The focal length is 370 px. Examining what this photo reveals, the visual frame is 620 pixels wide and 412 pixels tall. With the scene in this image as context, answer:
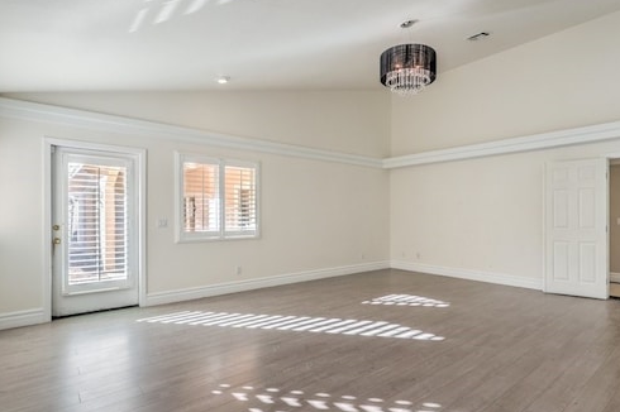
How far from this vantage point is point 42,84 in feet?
14.5

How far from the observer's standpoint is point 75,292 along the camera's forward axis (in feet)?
16.5

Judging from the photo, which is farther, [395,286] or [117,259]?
[395,286]

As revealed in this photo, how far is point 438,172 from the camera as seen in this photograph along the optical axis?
25.6 feet

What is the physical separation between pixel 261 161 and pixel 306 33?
3025 millimetres

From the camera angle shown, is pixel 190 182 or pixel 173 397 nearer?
pixel 173 397

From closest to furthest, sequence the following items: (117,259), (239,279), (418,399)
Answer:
(418,399) < (117,259) < (239,279)

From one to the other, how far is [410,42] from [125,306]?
215 inches

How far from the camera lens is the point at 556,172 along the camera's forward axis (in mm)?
5871

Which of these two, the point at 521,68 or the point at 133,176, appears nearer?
the point at 133,176

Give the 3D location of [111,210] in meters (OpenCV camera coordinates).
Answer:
(-2.66, 0.07, 5.31)

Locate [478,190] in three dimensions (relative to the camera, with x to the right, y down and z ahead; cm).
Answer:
(334, -30, 708)

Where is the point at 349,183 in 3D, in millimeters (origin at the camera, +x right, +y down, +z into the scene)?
(889, -467, 8042)

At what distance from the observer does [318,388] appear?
278cm

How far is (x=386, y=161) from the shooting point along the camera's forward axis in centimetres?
853

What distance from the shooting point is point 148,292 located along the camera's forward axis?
5.51 meters

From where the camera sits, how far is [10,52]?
336 centimetres

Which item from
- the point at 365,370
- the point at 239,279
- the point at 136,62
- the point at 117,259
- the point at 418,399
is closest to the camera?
the point at 418,399

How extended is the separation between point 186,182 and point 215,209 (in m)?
0.61

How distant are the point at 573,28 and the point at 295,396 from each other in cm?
693

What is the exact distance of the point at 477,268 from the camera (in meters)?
7.04

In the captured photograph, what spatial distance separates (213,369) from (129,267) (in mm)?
2839

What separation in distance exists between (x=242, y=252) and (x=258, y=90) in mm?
2760
